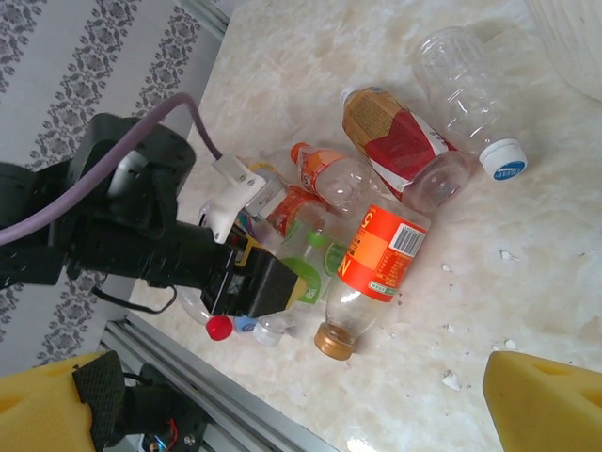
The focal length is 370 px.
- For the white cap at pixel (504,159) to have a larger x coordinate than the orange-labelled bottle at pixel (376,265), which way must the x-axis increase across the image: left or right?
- Right.
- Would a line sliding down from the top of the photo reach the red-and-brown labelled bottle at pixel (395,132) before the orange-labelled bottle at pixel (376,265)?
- Yes.
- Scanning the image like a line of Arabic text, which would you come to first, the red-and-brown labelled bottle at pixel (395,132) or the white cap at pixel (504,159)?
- The white cap.
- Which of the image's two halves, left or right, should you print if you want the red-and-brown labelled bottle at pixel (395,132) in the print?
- Right.
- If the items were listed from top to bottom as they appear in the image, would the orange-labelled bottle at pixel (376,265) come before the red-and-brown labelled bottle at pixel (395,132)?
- No.
